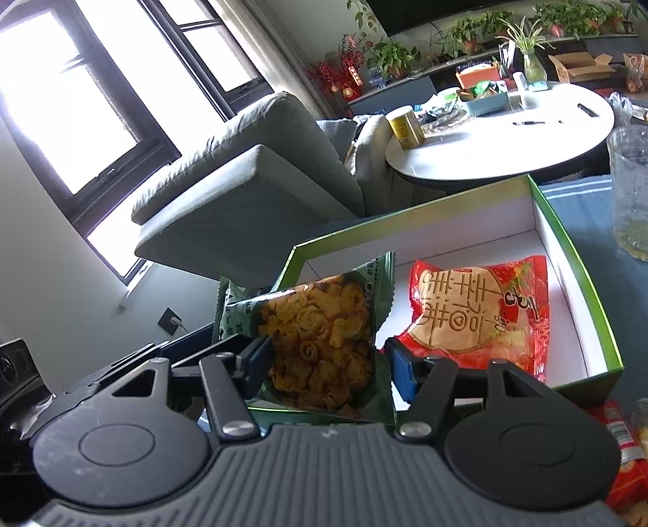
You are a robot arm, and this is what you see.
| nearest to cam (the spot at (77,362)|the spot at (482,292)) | spot at (482,292) |
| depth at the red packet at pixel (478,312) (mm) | 183 |
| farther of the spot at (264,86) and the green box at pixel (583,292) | spot at (264,86) |
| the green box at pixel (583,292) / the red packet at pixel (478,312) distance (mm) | 77 |
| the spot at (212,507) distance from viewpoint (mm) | 34 |
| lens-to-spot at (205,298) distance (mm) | 1233 |
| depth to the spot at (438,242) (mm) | 296 |
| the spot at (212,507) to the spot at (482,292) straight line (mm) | 204 |
